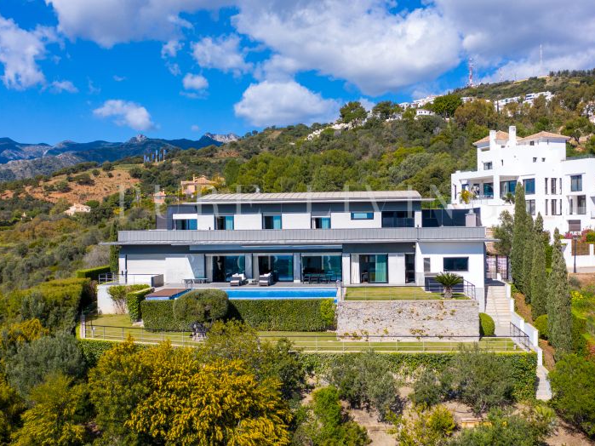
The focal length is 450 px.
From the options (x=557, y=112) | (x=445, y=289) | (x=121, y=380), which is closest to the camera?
(x=121, y=380)

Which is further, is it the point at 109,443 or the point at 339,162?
the point at 339,162

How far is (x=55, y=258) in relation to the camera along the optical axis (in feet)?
141

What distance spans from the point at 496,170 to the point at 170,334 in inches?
1291

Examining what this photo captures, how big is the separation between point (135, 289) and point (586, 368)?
21970 mm

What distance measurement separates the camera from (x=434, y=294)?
71.6 ft

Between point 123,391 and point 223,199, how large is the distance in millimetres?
15568

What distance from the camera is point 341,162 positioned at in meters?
61.5

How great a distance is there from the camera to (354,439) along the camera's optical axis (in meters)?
15.6

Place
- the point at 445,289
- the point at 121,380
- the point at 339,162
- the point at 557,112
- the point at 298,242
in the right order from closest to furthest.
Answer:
1. the point at 121,380
2. the point at 445,289
3. the point at 298,242
4. the point at 339,162
5. the point at 557,112

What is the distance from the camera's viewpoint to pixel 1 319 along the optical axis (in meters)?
23.0

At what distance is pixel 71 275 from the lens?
36647 millimetres

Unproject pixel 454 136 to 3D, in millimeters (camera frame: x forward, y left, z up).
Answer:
(69229, -24289, 13309)

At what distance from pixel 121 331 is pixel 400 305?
13555mm

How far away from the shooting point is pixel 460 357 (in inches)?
682

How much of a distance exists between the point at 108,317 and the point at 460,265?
1968cm

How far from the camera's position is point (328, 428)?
1560cm

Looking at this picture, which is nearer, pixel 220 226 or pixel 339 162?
pixel 220 226

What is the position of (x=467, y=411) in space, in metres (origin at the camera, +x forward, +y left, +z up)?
(17.17, -6.52, -7.21)

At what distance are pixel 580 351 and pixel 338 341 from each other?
11.3m

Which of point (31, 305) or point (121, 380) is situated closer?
point (121, 380)

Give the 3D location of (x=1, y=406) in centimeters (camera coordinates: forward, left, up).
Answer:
(1735, 1114, -691)

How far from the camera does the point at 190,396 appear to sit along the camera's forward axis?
15061mm
